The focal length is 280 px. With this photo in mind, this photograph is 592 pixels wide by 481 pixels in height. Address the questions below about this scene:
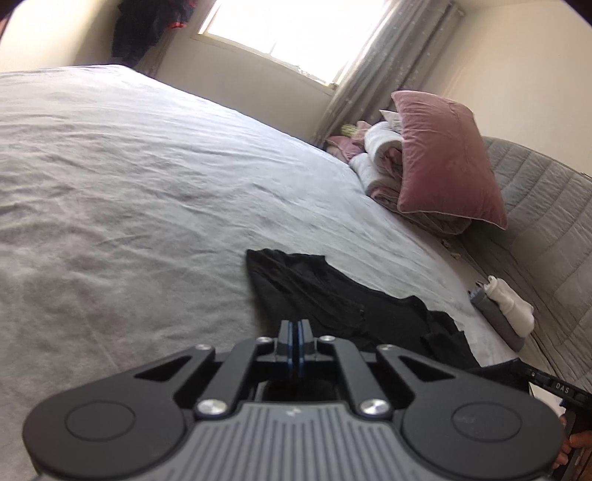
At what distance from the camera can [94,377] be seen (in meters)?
0.104

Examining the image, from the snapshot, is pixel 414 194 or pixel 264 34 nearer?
pixel 414 194

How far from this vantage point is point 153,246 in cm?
21.8

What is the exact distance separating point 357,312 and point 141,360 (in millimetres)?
213

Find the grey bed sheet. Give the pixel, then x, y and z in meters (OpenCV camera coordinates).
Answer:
(129, 185), at (-0.191, -0.067, 0.275)

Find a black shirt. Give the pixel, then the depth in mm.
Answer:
[315,293], 277 mm

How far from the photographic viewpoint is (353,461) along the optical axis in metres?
0.040

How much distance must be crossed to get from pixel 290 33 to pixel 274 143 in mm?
1911

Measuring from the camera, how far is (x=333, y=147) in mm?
2142

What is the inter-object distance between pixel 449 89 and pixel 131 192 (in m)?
2.398

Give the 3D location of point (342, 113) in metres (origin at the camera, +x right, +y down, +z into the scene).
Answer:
(0.398, -1.093, 2.180)

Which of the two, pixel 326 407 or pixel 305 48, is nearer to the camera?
pixel 326 407

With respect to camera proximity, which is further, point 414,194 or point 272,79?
point 272,79

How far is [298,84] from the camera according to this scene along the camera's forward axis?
7.252ft

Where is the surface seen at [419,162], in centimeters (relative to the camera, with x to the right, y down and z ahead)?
(41.3, -26.8, 84.5)

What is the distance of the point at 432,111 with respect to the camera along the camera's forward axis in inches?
35.50

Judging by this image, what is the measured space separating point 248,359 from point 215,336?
0.337 feet

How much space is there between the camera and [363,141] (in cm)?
170.3

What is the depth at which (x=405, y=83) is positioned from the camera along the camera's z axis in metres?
2.131

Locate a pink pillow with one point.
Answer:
[445,159]
